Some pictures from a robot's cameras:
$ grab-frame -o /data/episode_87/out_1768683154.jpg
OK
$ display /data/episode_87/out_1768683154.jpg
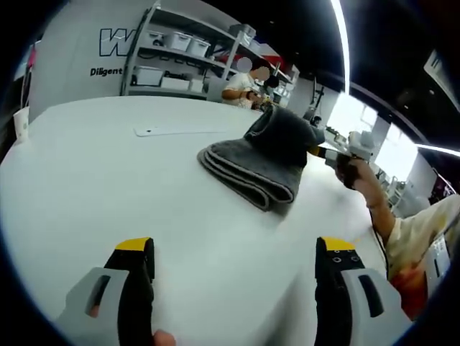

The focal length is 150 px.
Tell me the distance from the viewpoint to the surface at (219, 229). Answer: 6.3 in
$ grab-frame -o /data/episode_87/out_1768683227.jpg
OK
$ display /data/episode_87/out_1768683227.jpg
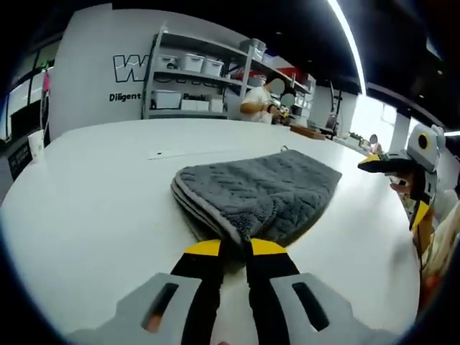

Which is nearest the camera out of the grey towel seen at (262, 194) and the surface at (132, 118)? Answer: The grey towel seen at (262, 194)
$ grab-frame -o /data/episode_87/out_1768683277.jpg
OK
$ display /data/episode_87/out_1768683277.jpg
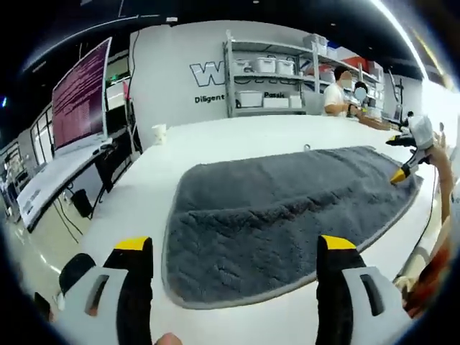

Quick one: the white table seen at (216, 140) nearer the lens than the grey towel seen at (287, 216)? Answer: Nope
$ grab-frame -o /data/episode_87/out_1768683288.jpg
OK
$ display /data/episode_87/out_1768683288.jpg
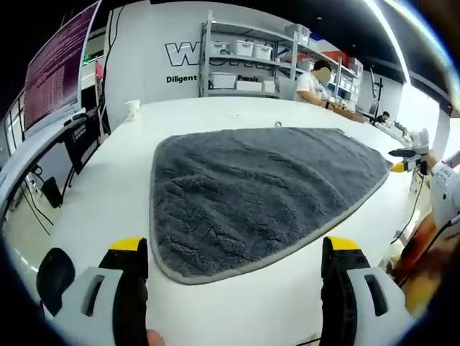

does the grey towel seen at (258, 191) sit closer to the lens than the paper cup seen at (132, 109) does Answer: Yep
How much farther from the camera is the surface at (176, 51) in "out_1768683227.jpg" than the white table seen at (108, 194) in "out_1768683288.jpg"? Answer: 64.0 in
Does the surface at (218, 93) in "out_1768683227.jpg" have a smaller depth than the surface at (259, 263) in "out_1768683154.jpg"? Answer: Nope
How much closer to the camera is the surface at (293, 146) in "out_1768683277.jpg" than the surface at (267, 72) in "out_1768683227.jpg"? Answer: 94.2 in
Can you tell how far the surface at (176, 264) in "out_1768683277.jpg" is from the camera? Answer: 5.8 in
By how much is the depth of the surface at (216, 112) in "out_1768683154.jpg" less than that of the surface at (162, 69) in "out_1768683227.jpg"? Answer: 27.3 in
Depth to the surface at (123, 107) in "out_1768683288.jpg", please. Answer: 74.1 in
